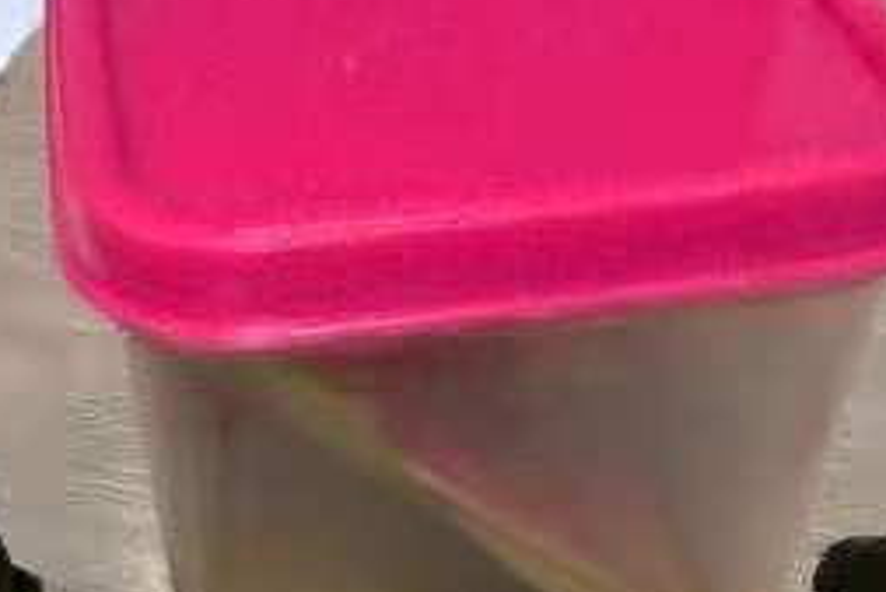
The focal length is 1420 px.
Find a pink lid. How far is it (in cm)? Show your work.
Pixel: (435, 47)
Edge pixels: (49, 84), (882, 1)
Size in the image = √((882 − 49)² + (84 − 1)²) = 837 px
Physical size ≈ 6.0 cm
Depth = focal length × physical size / size in the image = 1420 × 6.0 / 837 = 10.2 cm
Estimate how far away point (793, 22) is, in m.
0.102
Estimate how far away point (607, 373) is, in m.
0.092
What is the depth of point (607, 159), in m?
0.087
